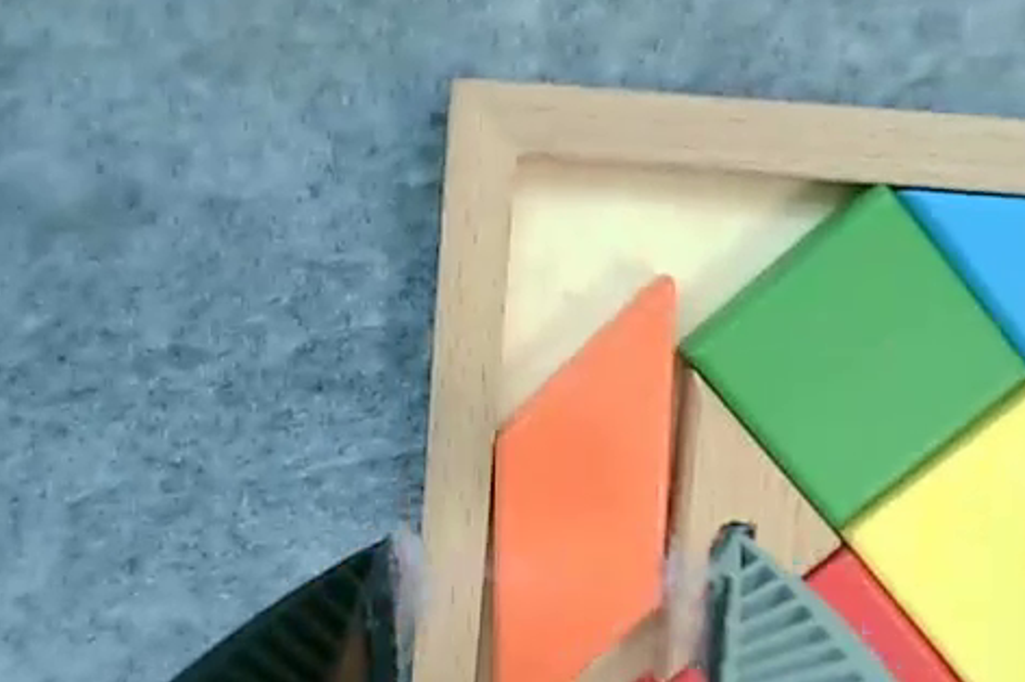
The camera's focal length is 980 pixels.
Tell me how wide the green square near x=845, y=348 is. -> roughly 3.5 centimeters
Please estimate how far the orange parallelogram near x=580, y=502 lies from the yellow triangle near x=1008, y=557. -> roughly 6.3 centimeters
Find the distance between the yellow triangle near x=1008, y=557 and the camera. -> roughly 14.5 centimeters
